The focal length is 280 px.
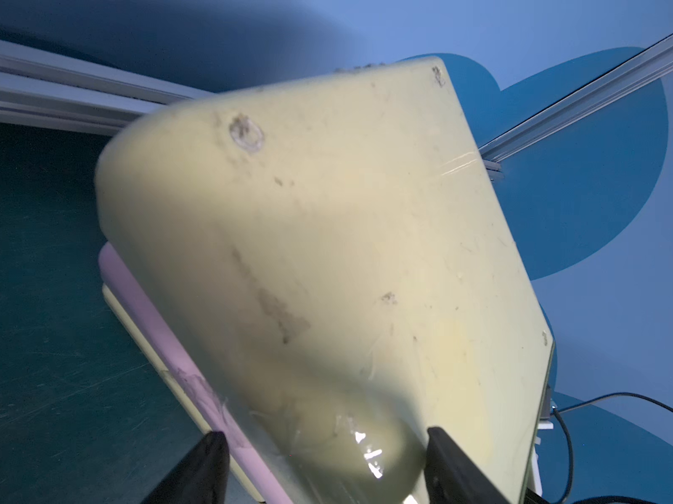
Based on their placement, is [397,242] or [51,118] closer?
[397,242]

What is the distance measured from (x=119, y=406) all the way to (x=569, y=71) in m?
0.651

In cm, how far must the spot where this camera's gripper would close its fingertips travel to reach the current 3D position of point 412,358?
3.4

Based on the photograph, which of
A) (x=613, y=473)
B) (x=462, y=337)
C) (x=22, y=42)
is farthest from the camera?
(x=613, y=473)

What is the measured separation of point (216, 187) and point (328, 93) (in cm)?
6.0

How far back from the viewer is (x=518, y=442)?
0.147 m

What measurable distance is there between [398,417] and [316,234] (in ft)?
0.184

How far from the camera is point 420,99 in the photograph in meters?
0.154

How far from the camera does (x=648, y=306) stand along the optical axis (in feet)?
1.594

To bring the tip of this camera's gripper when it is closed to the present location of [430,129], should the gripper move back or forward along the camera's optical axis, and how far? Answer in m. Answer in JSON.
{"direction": "forward", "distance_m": 0.060}

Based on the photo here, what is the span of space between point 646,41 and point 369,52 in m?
0.409

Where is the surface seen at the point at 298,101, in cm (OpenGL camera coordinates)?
(-1.2, 4.5, -9.1)

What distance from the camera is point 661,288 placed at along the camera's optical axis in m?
0.473

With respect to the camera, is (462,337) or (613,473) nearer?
(462,337)

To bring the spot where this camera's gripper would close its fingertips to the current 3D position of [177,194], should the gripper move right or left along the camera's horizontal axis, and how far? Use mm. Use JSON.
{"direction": "left", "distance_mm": 33}

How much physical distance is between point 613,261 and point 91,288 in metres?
0.745

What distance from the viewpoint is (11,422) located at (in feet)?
0.591

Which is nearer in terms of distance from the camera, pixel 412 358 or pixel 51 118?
pixel 412 358

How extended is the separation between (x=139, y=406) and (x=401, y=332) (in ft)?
0.790

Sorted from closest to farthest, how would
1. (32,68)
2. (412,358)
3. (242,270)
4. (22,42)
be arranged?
(242,270) → (412,358) → (32,68) → (22,42)

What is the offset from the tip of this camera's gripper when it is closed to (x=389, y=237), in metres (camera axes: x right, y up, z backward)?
(0.022, 0.058, -0.014)

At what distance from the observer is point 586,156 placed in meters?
0.518

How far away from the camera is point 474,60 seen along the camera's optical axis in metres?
0.343

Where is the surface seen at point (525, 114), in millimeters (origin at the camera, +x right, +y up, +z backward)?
(331, 225, -510)

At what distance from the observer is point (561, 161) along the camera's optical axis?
545 mm

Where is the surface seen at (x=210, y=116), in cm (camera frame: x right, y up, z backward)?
(-3.0, 3.0, -6.7)

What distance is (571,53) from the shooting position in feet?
1.260
